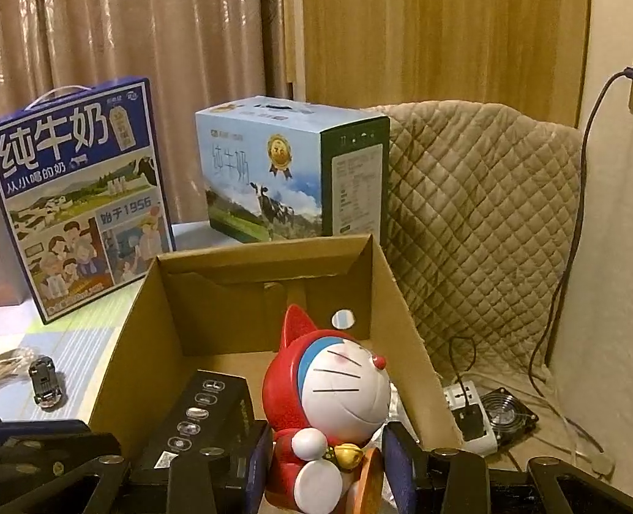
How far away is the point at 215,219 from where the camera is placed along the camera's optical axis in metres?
0.746

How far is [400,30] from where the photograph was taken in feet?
2.170

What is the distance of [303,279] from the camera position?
446 mm

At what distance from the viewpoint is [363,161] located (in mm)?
567

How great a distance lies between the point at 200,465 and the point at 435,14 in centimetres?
74.7

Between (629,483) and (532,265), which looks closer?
(629,483)

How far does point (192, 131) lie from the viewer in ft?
4.946

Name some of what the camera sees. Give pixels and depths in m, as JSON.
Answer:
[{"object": "small black toy car", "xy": [46, 380], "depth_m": 0.431}, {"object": "power strip", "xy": [469, 413], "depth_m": 0.687}, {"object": "dark blue milk carton", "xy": [81, 193], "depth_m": 0.531}, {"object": "quilted chair", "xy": [482, 218], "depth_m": 0.758}, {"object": "open cardboard box", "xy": [132, 340], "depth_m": 0.336}, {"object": "long black box", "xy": [200, 424], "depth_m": 0.299}]

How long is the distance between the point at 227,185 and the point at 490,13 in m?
0.517

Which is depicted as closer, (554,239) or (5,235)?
(5,235)

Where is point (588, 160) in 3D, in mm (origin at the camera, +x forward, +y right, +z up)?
(732, 497, 195)

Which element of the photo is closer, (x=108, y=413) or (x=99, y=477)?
(x=99, y=477)

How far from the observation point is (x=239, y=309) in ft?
1.493

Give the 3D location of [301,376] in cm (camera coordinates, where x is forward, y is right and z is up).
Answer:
(12.7, -0.4, -3.4)

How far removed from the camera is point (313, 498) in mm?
108

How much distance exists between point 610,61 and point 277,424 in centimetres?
81.4

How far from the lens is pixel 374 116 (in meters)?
0.557

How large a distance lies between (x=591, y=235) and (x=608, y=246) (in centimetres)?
5.6
